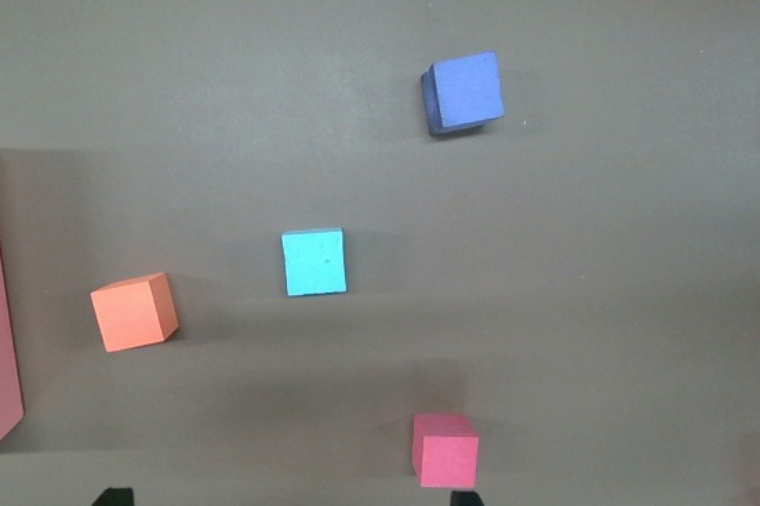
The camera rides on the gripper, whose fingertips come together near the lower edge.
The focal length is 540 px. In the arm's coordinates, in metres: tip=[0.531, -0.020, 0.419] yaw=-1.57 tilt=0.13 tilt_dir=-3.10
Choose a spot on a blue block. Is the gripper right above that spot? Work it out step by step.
Blue block: at (313, 253)
Going straight down, the gripper lands at: (315, 282)
Error right in the picture ≈ -0.001 m
Error up in the picture ≈ 0.029 m
Picture right, in the arm's axes = (cos(yaw), sin(yaw)) = (cos(-1.57), sin(-1.57)) = (0.001, -1.000)
Picture up, in the arm's axes = (-sin(yaw), cos(yaw)) = (1.000, 0.001)
Move = error right * picture right + error up * picture up = -0.001 * (0.001, -1.000) + 0.029 * (1.000, 0.001) = (0.029, 0.001) m
Goal = tip + move = (0.531, -0.020) + (0.029, 0.001) = (0.560, -0.019) m
Distance to move = sqrt(0.029^2 + 0.001^2) = 0.029 m
Lined up (within 0.02 m)? 0.029 >= 0.02, so no
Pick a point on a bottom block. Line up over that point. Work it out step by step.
Bottom block: at (444, 439)
Going straight down, the gripper lands at: (315, 282)
Error right in the picture ≈ 0.131 m
Error up in the picture ≈ -0.168 m
Picture right, in the arm's axes = (cos(yaw), sin(yaw)) = (cos(-1.57), sin(-1.57)) = (0.001, -1.000)
Picture up, in the arm's axes = (-sin(yaw), cos(yaw)) = (1.000, 0.001)
Move = error right * picture right + error up * picture up = 0.131 * (0.001, -1.000) + (-0.168) * (1.000, 0.001) = (-0.168, -0.131) m
Goal = tip + move = (0.531, -0.020) + (-0.168, -0.131) = (0.363, -0.151) m
Distance to move = sqrt((-0.168)^2 + (-0.131)^2) = 0.213 m
Lined up before the move (within 0.02 m)? 0.213 >= 0.02, so no
